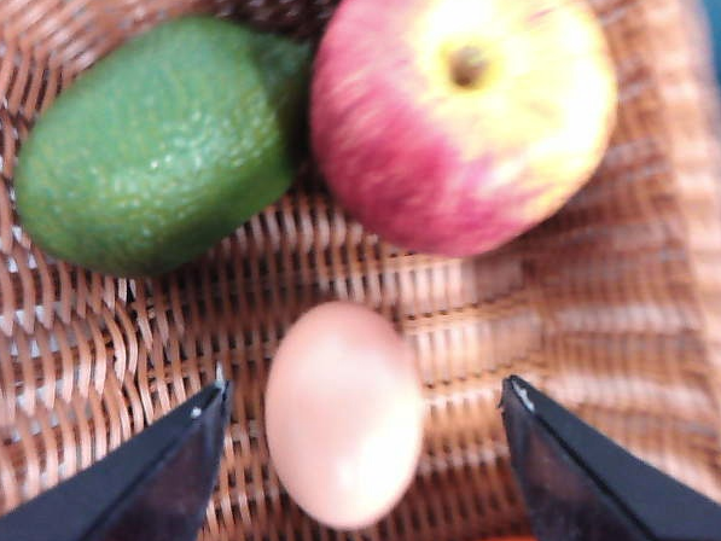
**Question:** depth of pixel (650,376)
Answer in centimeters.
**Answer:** 14 cm

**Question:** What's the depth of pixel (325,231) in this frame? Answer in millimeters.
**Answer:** 176 mm

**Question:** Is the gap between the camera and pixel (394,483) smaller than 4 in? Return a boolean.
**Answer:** false

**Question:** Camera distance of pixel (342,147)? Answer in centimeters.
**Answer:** 12 cm

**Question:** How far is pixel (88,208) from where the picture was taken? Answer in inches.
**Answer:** 5 in

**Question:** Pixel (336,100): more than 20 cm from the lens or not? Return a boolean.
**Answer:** false

